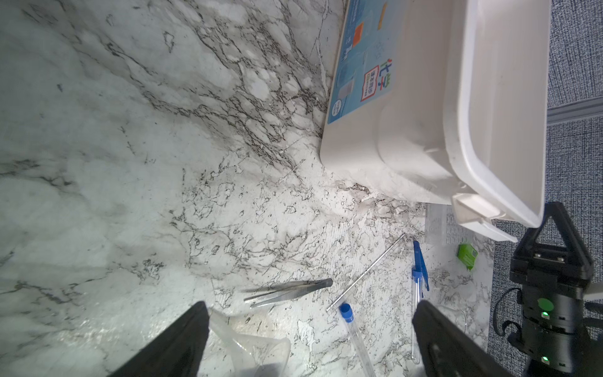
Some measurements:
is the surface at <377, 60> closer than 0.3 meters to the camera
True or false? True
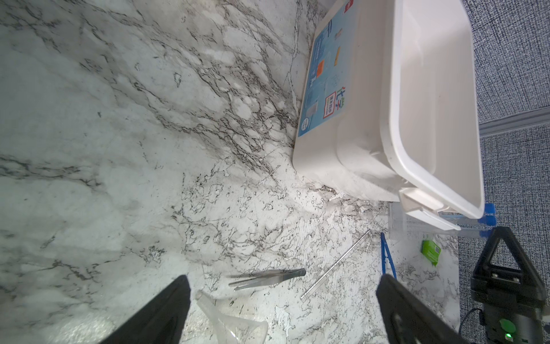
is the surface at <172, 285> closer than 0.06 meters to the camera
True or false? False
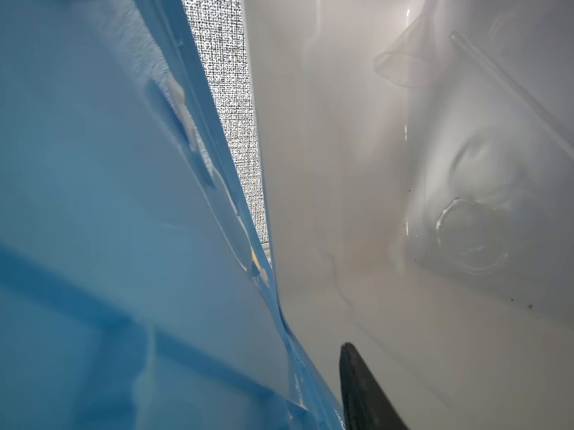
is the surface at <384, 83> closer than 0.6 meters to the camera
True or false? True
